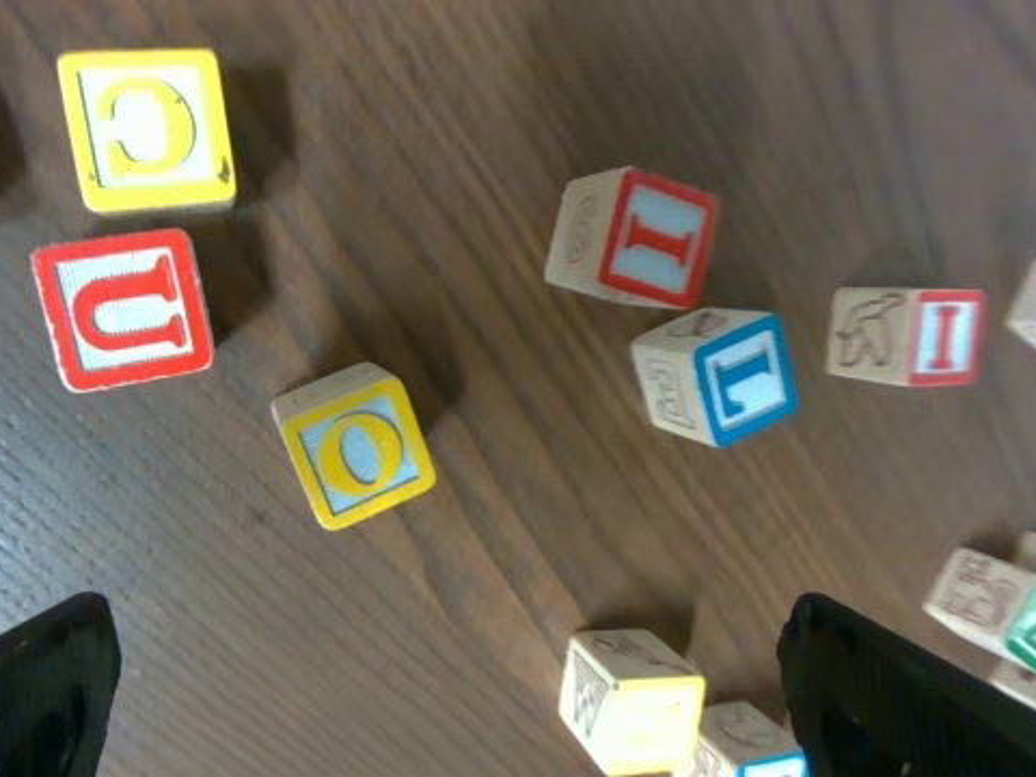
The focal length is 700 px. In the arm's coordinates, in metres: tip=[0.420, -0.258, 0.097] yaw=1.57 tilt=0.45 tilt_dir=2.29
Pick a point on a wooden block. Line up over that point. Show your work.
Wooden block: pixel (344, 419)
Going straight down, the gripper lands at: (332, 485)
Gap right in the image ≈ 0.003 m
Gap up in the image ≈ 0.015 m
Image right, in the arm's axes = (cos(yaw), sin(yaw)) = (cos(1.57), sin(1.57)) = (0.001, 1.000)
Image up, in the arm's axes = (-sin(yaw), cos(yaw)) = (-1.000, 0.001)
Move = gap right * image right + gap up * image up = 0.003 * (0.001, 1.000) + 0.015 * (-1.000, 0.001) = (-0.015, 0.003) m
Target = tip + move = (0.420, -0.258) + (-0.015, 0.003) = (0.405, -0.255) m
Distance to move = sqrt((-0.015)^2 + 0.003^2) = 0.015 m
Already lined up (within 0.02 m)? 0.015 < 0.02, so yes
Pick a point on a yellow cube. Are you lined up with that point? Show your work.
Yellow cube: pixel (143, 96)
Going straight down, the gripper lands at: (332, 485)
Gap right in the image ≈ -0.036 m
Gap up in the image ≈ 0.083 m
Image right, in the arm's axes = (cos(yaw), sin(yaw)) = (cos(1.57), sin(1.57)) = (0.001, 1.000)
Image up, in the arm's axes = (-sin(yaw), cos(yaw)) = (-1.000, 0.001)
Move = gap right * image right + gap up * image up = -0.036 * (0.001, 1.000) + 0.083 * (-1.000, 0.001) = (-0.083, -0.036) m
Target = tip + move = (0.420, -0.258) + (-0.083, -0.036) = (0.337, -0.294) m
Distance to move = sqrt((-0.083)^2 + (-0.036)^2) = 0.090 m
Lined up (within 0.02 m)? 0.090 >= 0.02, so no
